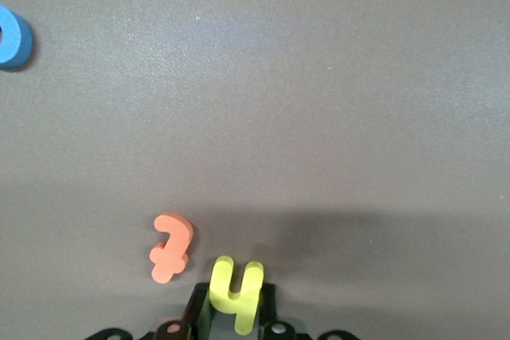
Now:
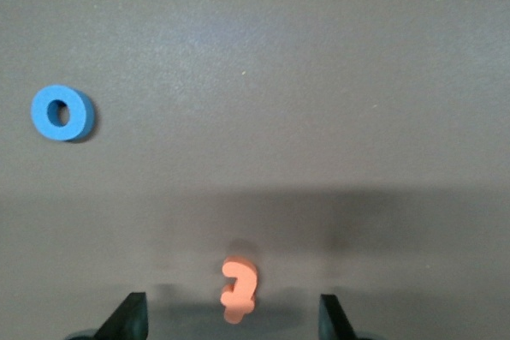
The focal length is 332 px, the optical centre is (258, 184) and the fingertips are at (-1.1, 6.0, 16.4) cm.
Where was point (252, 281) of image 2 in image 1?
[185, 239]
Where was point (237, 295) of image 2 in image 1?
[168, 252]
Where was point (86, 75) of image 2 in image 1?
[28, 0]
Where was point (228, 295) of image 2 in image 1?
[157, 251]
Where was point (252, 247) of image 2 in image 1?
[194, 207]
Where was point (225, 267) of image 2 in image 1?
[157, 220]
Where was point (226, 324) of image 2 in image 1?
[153, 282]
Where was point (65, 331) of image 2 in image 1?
out of view
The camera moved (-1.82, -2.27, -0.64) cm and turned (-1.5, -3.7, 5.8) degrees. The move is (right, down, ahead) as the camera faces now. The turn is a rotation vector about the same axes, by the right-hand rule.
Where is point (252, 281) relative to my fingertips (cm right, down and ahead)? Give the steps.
In image 1: (185, 239)
Lens distortion: small
Corrected for the turn = (185, 239) rotated by (1.5, 3.7, -5.8) degrees = (213, 235)
Disparity in y = 235 - 281 = -46 px
Pixels from centre = 235 - 184 = 51 px
Depth = (focal length * move down - pixels from centre * move ahead) / disparity = (332 * (-2.27) - 51 * (-0.64)) / (-46) = (-753.64 - (-32.64)) / (-46) = -721 / (-46) = 15.7 cm
Right of the camera = (x - centre x) * depth / focal length = (252 - 258) * 15.7 / 332 = -0.3 cm
Down from the camera = (y - centre y) * depth / focal length = (281 - 184) * 15.7 / 332 = 4.6 cm
From the fingertips = (right, down, depth) - fingertips = (-0.3, 4.6, 15.7) - (-1.1, 6.0, 16.4) = (0.8, -1.4, -0.7) cm
Between the fingers? maybe
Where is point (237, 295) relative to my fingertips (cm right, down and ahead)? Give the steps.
In image 1: (168, 252)
Lens distortion: small
Corrected for the turn = (168, 252) rotated by (1.5, 3.7, -5.8) degrees = (198, 250)
Disparity in y = 250 - 295 = -45 px
Pixels from centre = 250 - 184 = 66 px
Depth = (focal length * move down - pixels from centre * move ahead) / disparity = (332 * (-2.27) - 66 * (-0.64)) / (-45) = (-753.64 - (-42.24)) / (-45) = -711.4 / (-45) = 15.8 cm
Right of the camera = (x - centre x) * depth / focal length = (237 - 258) * 15.8 / 332 = -1.0 cm
Down from the camera = (y - centre y) * depth / focal length = (295 - 184) * 15.8 / 332 = 5.3 cm
From the fingertips = (right, down, depth) - fingertips = (-1.0, 5.3, 15.8) - (-1.1, 6.0, 16.4) = (0.1, -0.7, -0.6) cm
Between the fingers? yes
